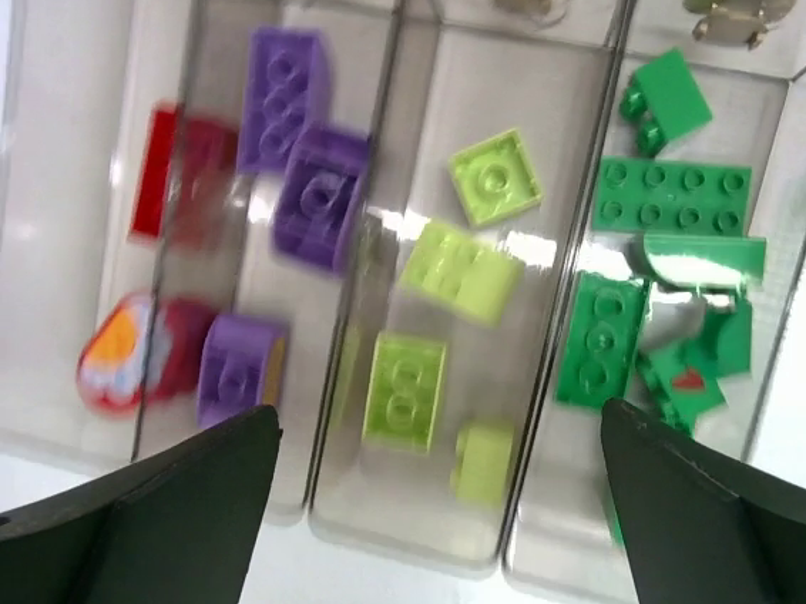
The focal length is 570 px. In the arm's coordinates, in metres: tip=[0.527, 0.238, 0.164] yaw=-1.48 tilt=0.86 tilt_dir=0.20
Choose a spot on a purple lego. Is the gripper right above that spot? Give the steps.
Purple lego: pixel (289, 91)
Going straight down, the gripper lands at: (482, 376)
Gap right in the picture ≈ -0.082 m
Gap up in the picture ≈ 0.129 m
Picture right, in the arm's axes = (cos(yaw), sin(yaw)) = (cos(-1.48), sin(-1.48)) = (0.091, -0.996)
Picture up, in the arm's axes = (-sin(yaw), cos(yaw)) = (0.996, 0.091)
Move = gap right * picture right + gap up * picture up = -0.082 * (0.091, -0.996) + 0.129 * (0.996, 0.091) = (0.121, 0.093) m
Goal = tip + move = (0.527, 0.238) + (0.121, 0.093) = (0.648, 0.331) m
Distance to move = sqrt(0.121^2 + 0.093^2) = 0.153 m
Lined up (within 0.02 m)? 0.153 >= 0.02, so no
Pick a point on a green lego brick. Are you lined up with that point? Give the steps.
Green lego brick: pixel (492, 173)
Going straight down, the gripper lands at: (482, 376)
Gap right in the picture ≈ 0.008 m
Gap up in the picture ≈ 0.090 m
Picture right, in the arm's axes = (cos(yaw), sin(yaw)) = (cos(-1.48), sin(-1.48)) = (0.091, -0.996)
Picture up, in the arm's axes = (-sin(yaw), cos(yaw)) = (0.996, 0.091)
Move = gap right * picture right + gap up * picture up = 0.008 * (0.091, -0.996) + 0.090 * (0.996, 0.091) = (0.090, 0.000) m
Goal = tip + move = (0.527, 0.238) + (0.090, 0.000) = (0.617, 0.238) m
Distance to move = sqrt(0.090^2 + 0.000^2) = 0.090 m
Lined up (within 0.02 m)? 0.090 >= 0.02, so no
